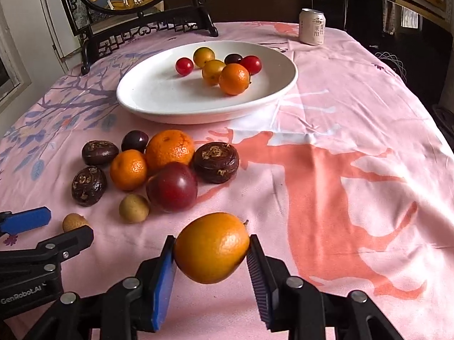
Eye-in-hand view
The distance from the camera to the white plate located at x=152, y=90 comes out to 30.3 cm.
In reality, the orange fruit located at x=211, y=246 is 3.8 cm wide.
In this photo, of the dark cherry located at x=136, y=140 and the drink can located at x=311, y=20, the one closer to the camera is the dark cherry.
